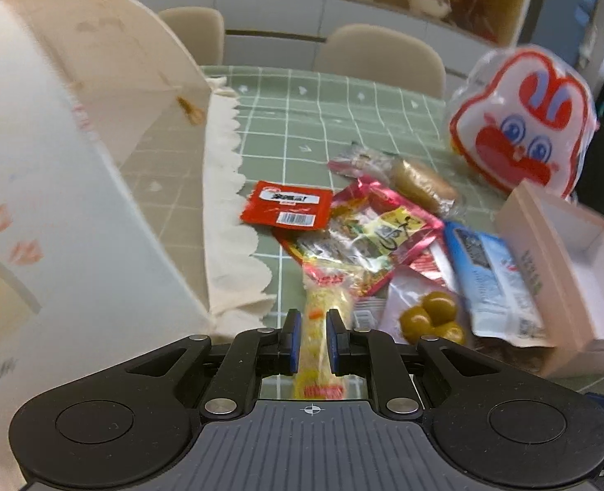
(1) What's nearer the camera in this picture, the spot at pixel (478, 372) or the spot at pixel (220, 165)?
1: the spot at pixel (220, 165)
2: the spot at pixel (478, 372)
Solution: 2
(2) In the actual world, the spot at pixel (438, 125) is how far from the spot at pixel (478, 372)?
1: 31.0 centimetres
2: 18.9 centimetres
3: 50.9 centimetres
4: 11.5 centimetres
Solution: 3
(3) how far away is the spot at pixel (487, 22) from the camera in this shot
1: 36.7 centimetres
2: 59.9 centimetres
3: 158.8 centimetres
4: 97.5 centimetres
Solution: 4
